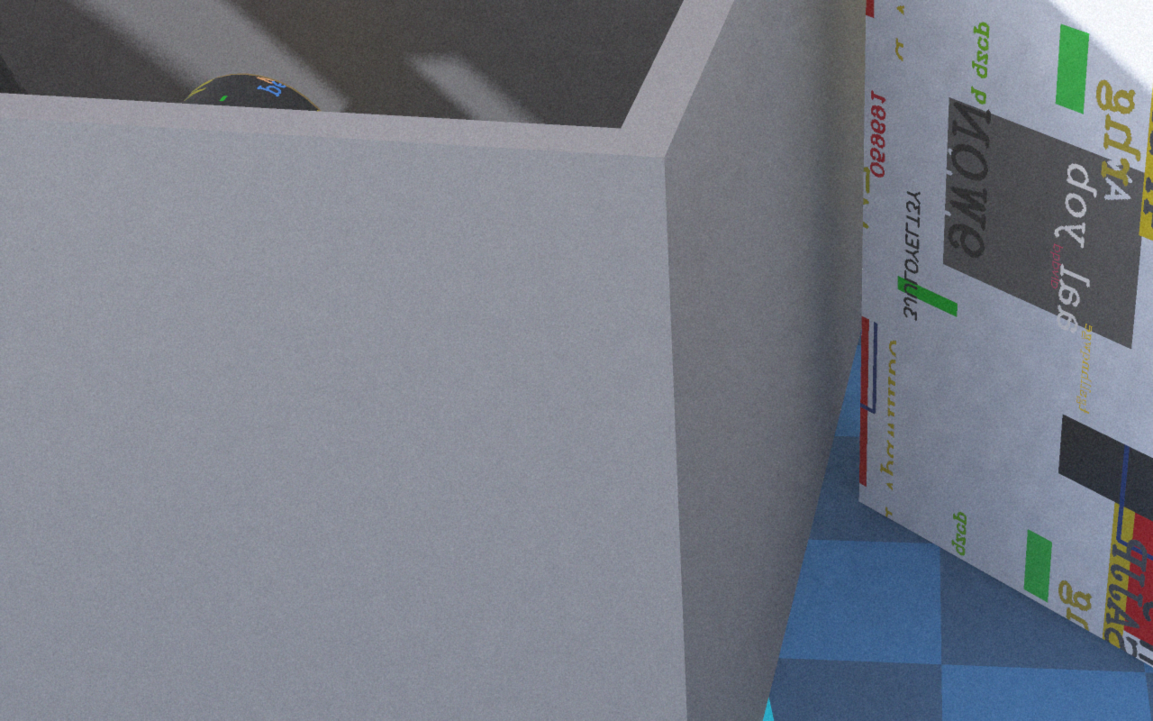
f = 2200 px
(1) Now determine: pixel 600,265 or pixel 87,70, which is farther from the camera?
Solution: pixel 87,70
(2) Which one is more distant from the lens: pixel 1093,561 or pixel 856,341?
Solution: pixel 856,341
(3) In terms of distance to the camera, which is greater: pixel 586,66 or pixel 351,272?
Solution: pixel 586,66
(4) I want to know how far pixel 286,454 is from the camera.
Solution: 36.1 cm
(5) From pixel 600,265, how far is pixel 856,341?
Solution: 26.5 cm
